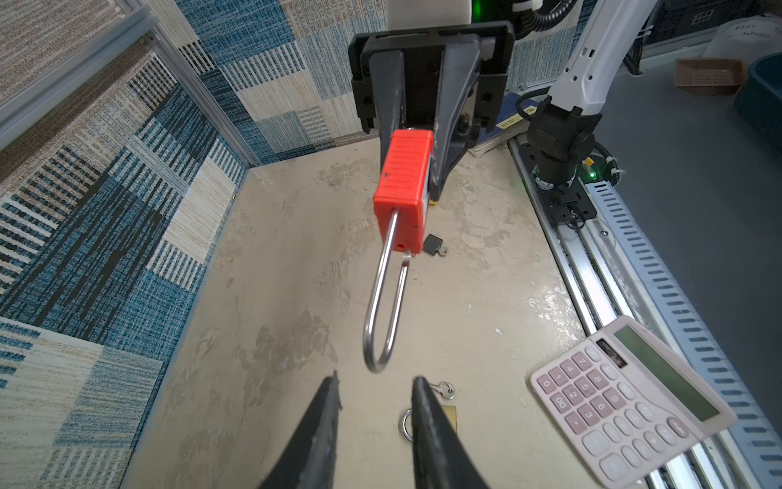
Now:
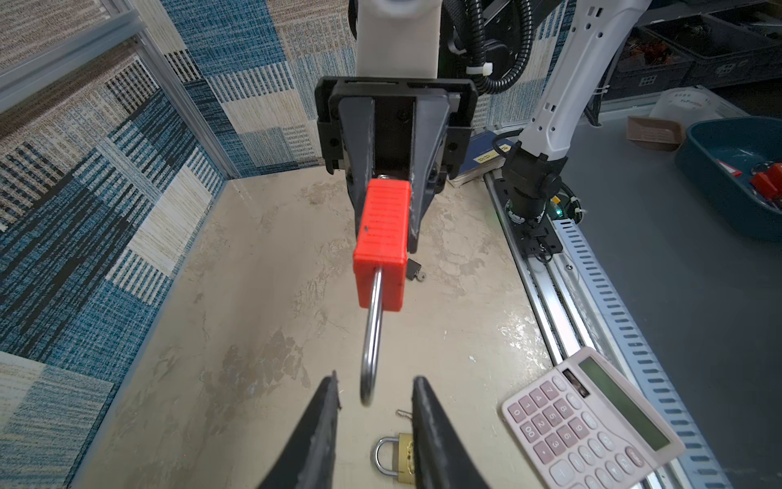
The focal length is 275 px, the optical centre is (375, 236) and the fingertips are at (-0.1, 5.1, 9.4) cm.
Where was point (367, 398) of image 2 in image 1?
[373, 365]
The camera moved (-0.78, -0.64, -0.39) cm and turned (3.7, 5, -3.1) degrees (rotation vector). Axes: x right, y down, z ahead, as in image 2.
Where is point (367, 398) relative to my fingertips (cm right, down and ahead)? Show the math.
Match in image 1: (373, 365)
Lens distortion: small
Without the rotation = (373, 365) rotated by (-3.7, -5, 3.1) degrees = (341, 387)
Parallax in x = 341 - 367 = -26 px
Pixels from centre = 341 - 375 = -34 px
Depth = (focal length × move right - pixels from centre × move ahead) / parallax = (275 × (-0.78) - (-34) × (-0.39)) / (-26) = (-214.5 - 13.26) / (-26) = -227.76 / (-26) = 8.8 cm
Right of the camera ≈ -0.2 cm
Down from the camera ≈ 4.8 cm
From the fingertips = (right, down, depth) - fingertips = (-0.2, 4.8, 8.8) - (-0.1, 5.1, 9.4) = (-0.1, -0.3, -0.6) cm
Between the fingers? yes
